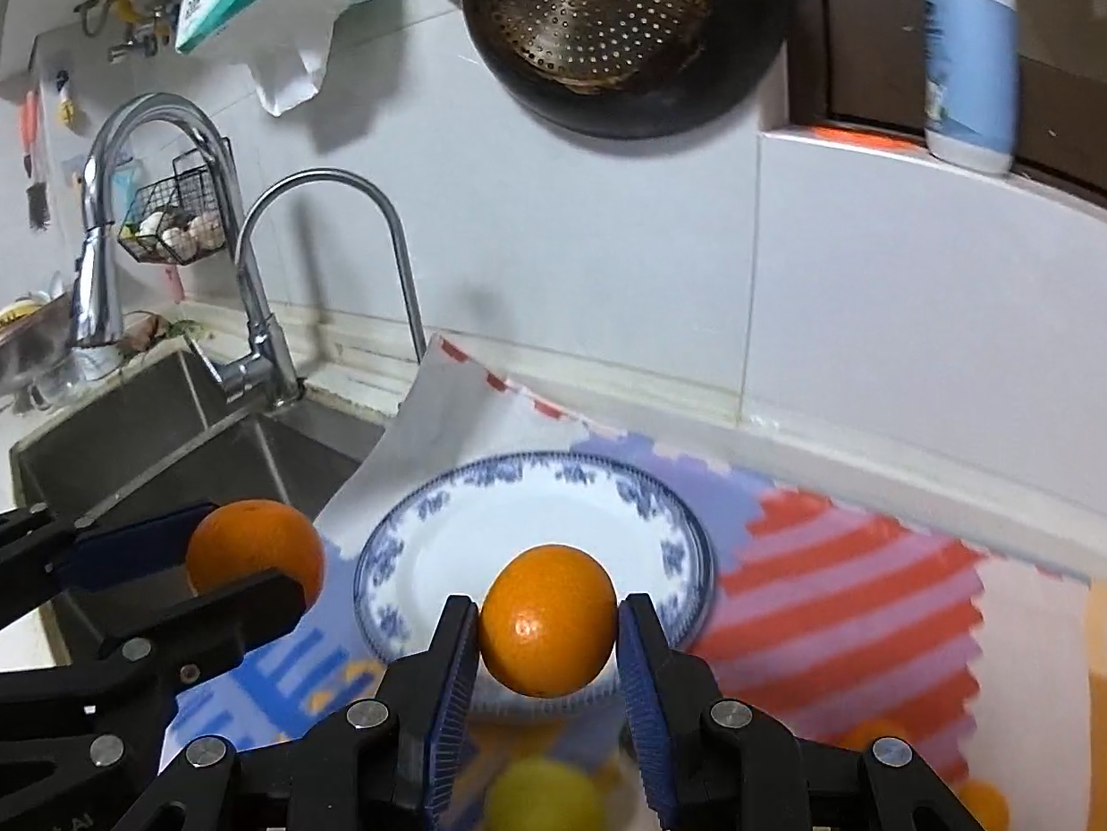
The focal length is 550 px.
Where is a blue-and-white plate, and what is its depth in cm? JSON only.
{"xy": [457, 530], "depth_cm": 37.4}
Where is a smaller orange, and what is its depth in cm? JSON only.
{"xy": [243, 538], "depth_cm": 13.3}
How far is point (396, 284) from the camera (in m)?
0.529
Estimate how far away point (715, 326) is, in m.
0.364
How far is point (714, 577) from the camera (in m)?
0.326
